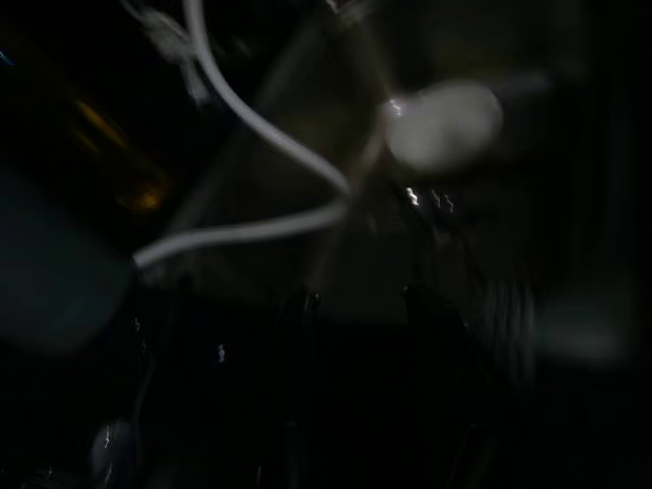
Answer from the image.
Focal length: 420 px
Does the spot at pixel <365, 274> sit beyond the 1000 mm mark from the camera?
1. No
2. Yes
1
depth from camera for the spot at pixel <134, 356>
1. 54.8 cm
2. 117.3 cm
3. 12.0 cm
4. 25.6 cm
4
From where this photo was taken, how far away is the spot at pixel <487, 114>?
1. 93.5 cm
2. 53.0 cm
2
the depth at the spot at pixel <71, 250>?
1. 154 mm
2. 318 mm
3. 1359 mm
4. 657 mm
2
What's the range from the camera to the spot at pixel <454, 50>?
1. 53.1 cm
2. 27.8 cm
1
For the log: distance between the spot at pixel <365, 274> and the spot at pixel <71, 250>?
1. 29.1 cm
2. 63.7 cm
1
